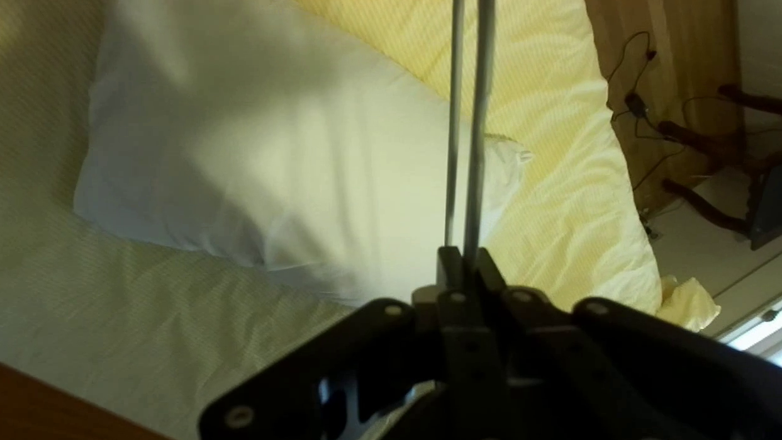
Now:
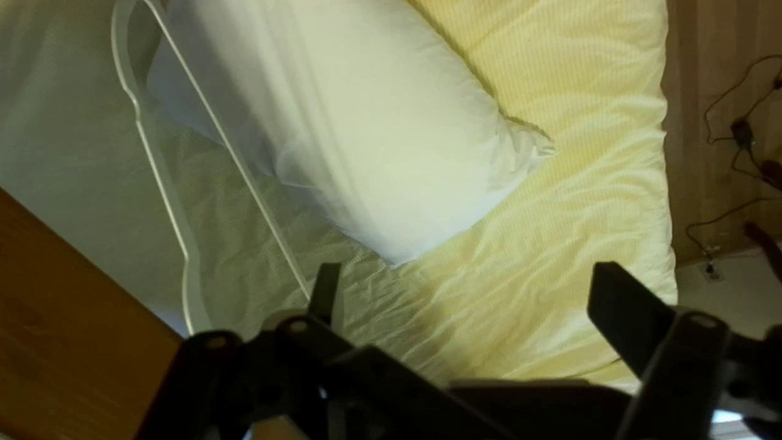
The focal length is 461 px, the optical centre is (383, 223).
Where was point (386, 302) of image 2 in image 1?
hidden
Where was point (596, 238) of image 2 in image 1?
[580, 228]
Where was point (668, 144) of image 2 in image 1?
hidden
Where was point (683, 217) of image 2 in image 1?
hidden
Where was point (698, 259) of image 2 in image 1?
hidden
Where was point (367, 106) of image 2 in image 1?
[352, 156]
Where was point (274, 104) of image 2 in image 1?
[252, 181]
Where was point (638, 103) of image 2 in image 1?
[588, 88]
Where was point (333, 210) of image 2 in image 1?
[335, 282]
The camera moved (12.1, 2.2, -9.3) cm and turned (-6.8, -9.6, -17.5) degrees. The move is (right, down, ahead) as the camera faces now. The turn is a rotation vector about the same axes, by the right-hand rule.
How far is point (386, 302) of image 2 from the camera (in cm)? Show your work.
In image 1: hidden, so can't triangulate
Depth ≈ 128.6 cm
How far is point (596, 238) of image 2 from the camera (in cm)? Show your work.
In image 1: (580, 228)
Lens distortion: small
With the camera's turn undone = (580, 228) rotated by (6.8, 9.6, 17.5) degrees = (674, 249)
Shift in x = 674 − 596 = 78 px
Pixels from centre = 674 − 383 = 291 px
Depth = (focal length × move right − pixels from centre × move ahead) / shift = (461 × 12.1 − 291 × (-9.3)) / 78 = (5578.1 − (-2706.3)) / 78 = 8284.4 / 78 = 106.2 cm
